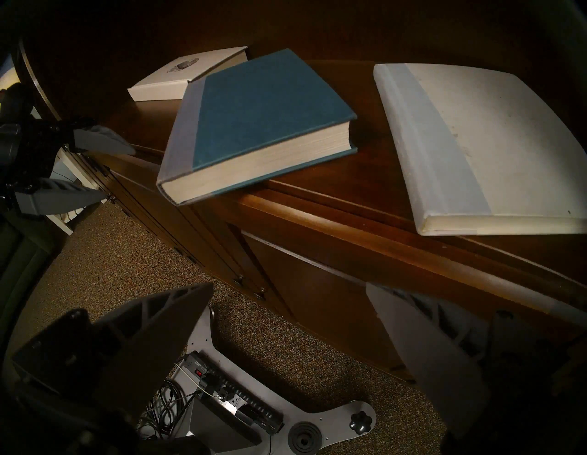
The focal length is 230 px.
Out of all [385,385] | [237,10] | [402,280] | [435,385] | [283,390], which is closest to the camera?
[435,385]

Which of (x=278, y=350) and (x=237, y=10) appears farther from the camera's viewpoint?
(x=278, y=350)

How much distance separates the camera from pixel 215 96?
0.241 metres

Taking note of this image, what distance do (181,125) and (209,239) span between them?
0.215 m

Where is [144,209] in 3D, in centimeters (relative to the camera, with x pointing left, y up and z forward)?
(38.1, 4.3, 55.5)

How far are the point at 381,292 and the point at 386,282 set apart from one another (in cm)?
8.2

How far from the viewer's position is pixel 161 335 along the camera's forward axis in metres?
0.069

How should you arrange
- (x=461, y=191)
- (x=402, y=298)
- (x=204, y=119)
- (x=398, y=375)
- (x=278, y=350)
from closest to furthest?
(x=402, y=298) → (x=461, y=191) → (x=204, y=119) → (x=398, y=375) → (x=278, y=350)

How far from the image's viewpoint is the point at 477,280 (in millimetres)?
117

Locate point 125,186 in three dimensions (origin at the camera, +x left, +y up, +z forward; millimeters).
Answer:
(373, 89, 468)

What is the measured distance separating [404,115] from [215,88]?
21.7cm

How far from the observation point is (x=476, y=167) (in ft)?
0.402

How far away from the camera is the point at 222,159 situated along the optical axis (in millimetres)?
160

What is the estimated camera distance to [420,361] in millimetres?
64

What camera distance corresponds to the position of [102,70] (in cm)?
41.5

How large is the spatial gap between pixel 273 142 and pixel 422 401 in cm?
88.0

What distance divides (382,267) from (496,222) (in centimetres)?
7.6

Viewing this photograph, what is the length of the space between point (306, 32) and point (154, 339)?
438 millimetres

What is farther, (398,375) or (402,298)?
(398,375)

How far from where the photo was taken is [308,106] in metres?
0.180

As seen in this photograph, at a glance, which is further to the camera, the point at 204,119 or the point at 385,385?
the point at 385,385

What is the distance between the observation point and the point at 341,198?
15.7 cm

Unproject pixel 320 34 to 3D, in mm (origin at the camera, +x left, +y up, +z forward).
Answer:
(-49, 302, 312)
